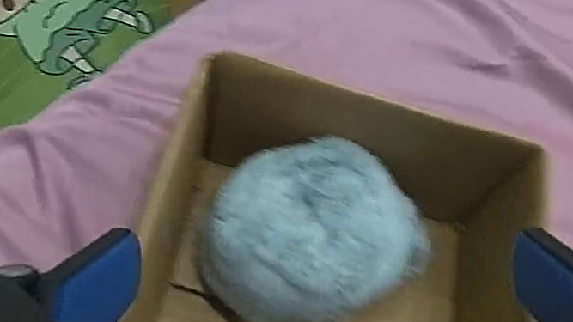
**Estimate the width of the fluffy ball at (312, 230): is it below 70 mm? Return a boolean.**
False

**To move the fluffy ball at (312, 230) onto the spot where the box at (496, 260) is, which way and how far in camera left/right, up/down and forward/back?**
Right: 82 mm, down: 22 mm, forward: 25 mm.

